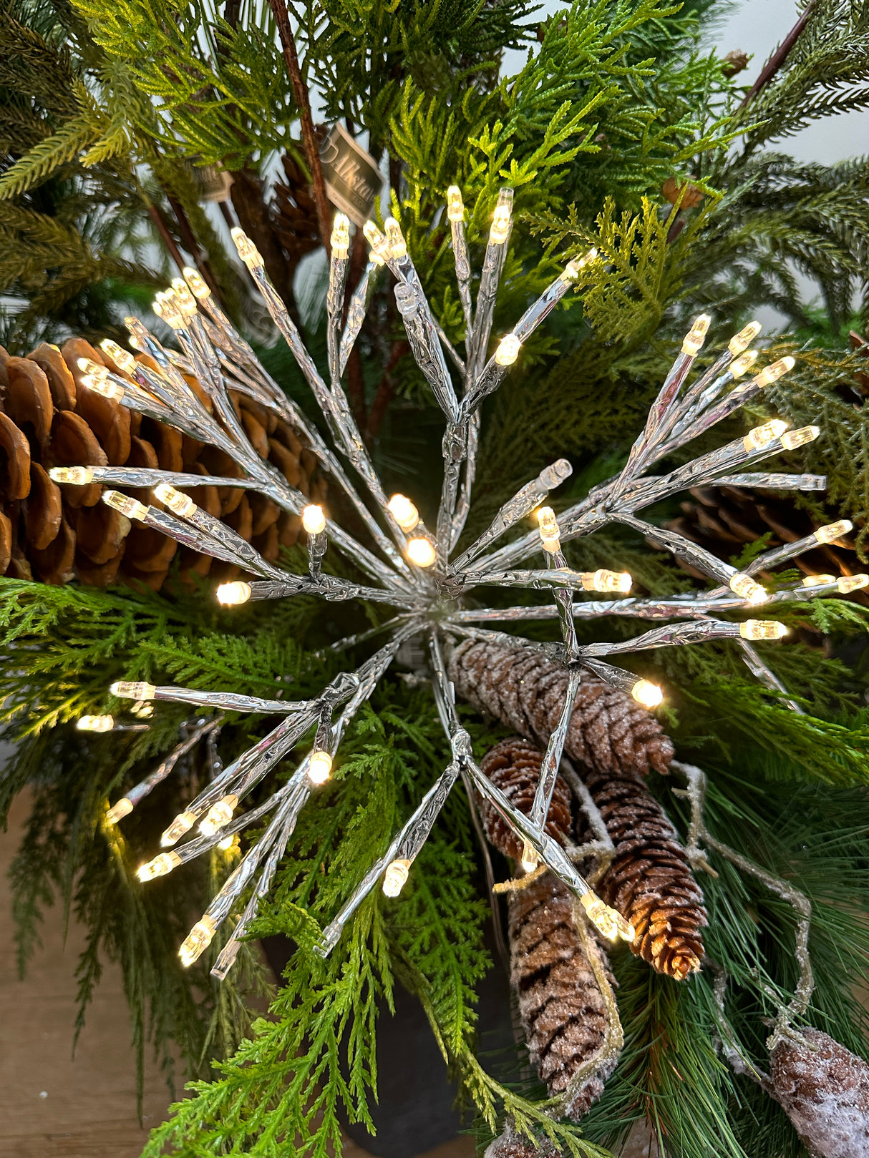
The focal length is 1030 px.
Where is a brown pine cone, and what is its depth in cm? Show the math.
Position in the image: (555, 991)
Endpoints: (535, 880), (580, 1116)
Size in the image = √((580 − 535)² + (1116 − 880)²) = 240 px
Physical size ≈ 8.8 cm
Depth = focal length × physical size ÷ size in the image = 1030 × 8.8 ÷ 240 = 37.8 cm
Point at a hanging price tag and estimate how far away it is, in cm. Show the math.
Position in the image: (350, 175)
Endpoints: (333, 125), (365, 222)
Size in the image = √((365 − 333)² + (222 − 125)²) = 102 px
Physical size ≈ 4.1 cm
Depth = focal length × physical size ÷ size in the image = 1030 × 4.1 ÷ 102 = 41.4 cm
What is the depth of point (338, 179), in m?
0.413
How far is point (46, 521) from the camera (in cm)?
40.2
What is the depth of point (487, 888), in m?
0.454
